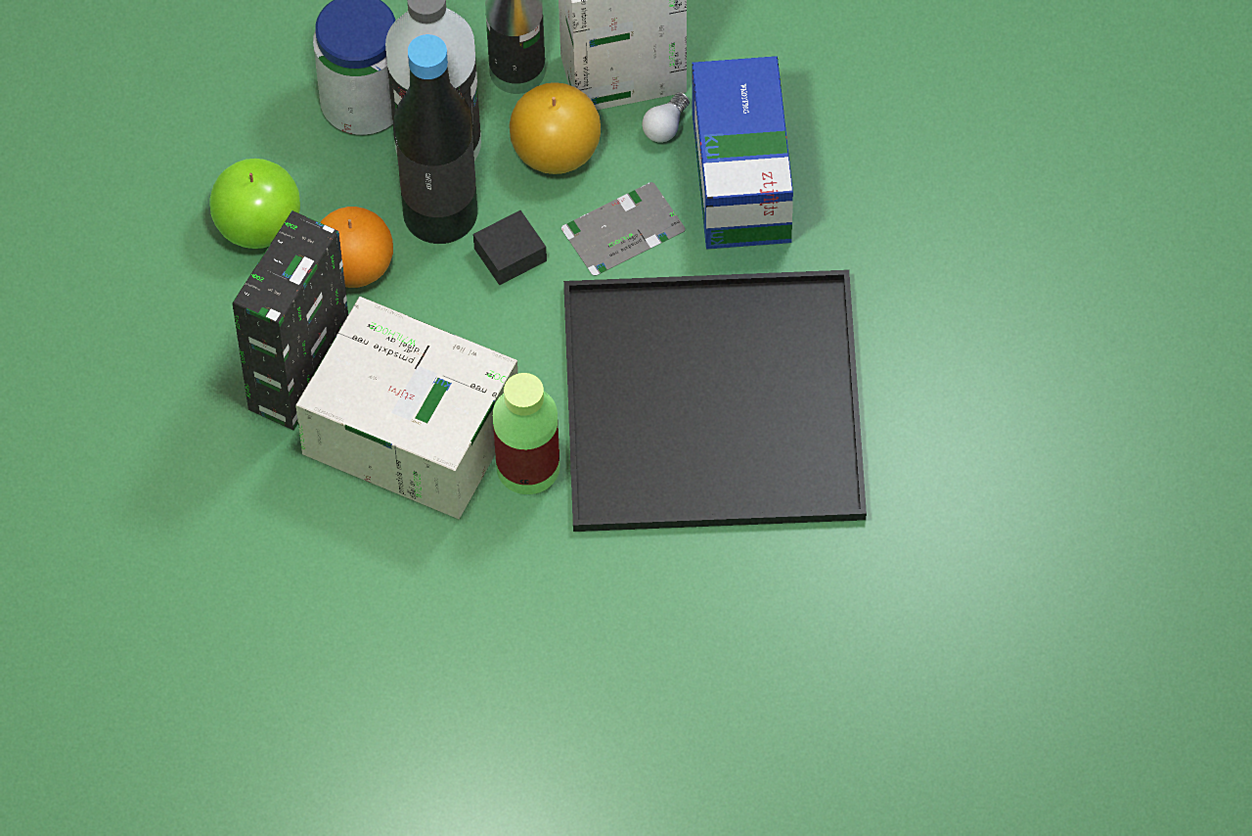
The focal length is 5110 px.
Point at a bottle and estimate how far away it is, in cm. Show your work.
Location: (526, 436)
Edges: (494, 435), (558, 432)
Span in pixels = √((558 − 494)² + (435 − 432)²) = 64 px
Physical span ≈ 4.9 cm
Depth = focal length × physical span / span in pixels = 5110 × 4.9 / 64 = 391.2 cm
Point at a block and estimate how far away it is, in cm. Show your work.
Location: (510, 247)
Edges: (483, 261), (536, 233)
Span in pixels = √((536 − 483)² + (261 − 233)²) = 60 px
Physical span ≈ 4.8 cm
Depth = focal length × physical span / span in pixels = 5110 × 4.8 / 60 = 408.8 cm
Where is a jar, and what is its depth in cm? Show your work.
Location: (354, 65)
Edges: (316, 66), (387, 67)
Span in pixels = √((387 − 316)² + (67 − 66)²) = 71 px
Physical span ≈ 5.7 cm
Depth = focal length × physical span / span in pixels = 5110 × 5.7 / 71 = 410.2 cm
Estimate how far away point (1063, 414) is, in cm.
400.4
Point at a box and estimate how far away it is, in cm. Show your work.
Location: (741, 153)
Edges: (732, 60), (752, 245)
Span in pixels = √((752 − 732)² + (245 − 60)²) = 186 px
Physical span ≈ 14.8 cm
Depth = focal length × physical span / span in pixels = 5110 × 14.8 / 186 = 406.6 cm
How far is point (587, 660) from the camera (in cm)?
390.1
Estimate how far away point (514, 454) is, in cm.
392.2
